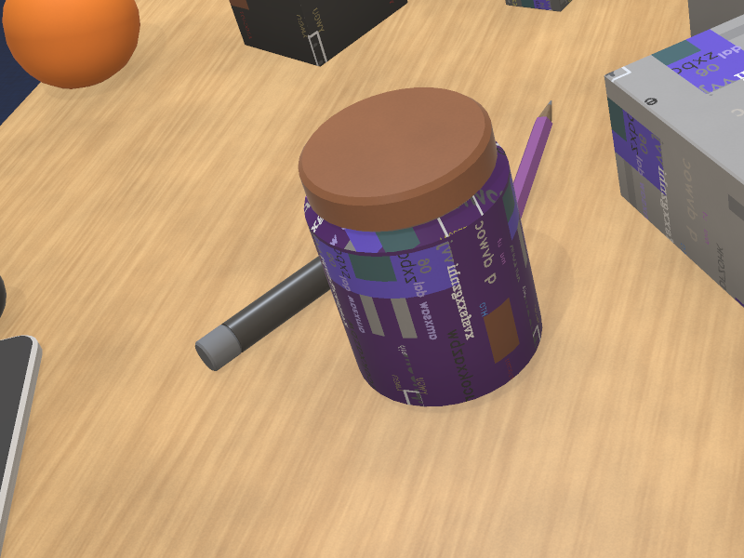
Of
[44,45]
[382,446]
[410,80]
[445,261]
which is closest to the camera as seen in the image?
[445,261]

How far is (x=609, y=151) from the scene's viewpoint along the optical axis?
552mm

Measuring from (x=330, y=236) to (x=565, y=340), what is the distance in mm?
113

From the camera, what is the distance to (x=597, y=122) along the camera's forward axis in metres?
0.572

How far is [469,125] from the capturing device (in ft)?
1.339

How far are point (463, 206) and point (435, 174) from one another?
17 mm

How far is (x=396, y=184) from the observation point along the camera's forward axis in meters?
0.392

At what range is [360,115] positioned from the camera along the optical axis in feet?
1.413

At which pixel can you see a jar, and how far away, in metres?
(422, 245), 0.396 metres

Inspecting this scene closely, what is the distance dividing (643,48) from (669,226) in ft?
0.526

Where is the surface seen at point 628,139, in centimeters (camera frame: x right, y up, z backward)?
(10.7, 5.8, -48.9)

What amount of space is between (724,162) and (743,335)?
2.69 inches

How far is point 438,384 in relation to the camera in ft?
1.436

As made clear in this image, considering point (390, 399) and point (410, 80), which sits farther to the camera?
point (410, 80)

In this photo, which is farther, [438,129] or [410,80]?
[410,80]

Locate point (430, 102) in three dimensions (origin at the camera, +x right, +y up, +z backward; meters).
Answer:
(0.021, 0.064, -0.426)

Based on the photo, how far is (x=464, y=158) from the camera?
39.3 centimetres

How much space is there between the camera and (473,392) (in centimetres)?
44.2
